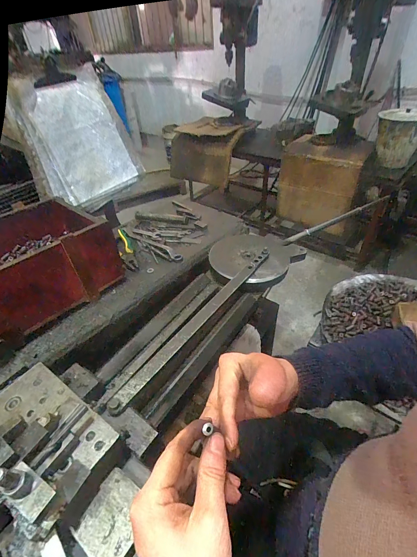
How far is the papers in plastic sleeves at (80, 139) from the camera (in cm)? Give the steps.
Endpoints: (26, 78), (95, 210)
True size ≈ 43.1 cm
Apparent size = √((95 - 26)² + (210 - 78)²) = 149 px
Focal length ≈ 280 px
Distance = focal length × true size / apparent size = 280 × 43.1 / 149 = 81.0 cm
